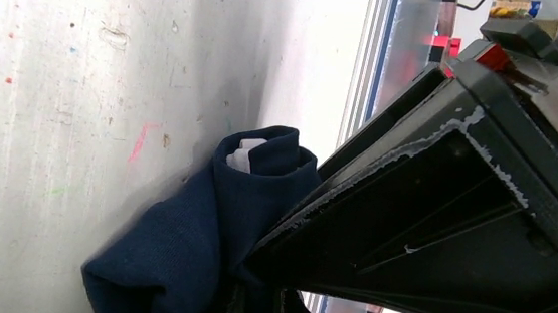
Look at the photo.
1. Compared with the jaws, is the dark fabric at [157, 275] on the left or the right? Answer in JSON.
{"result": "left"}
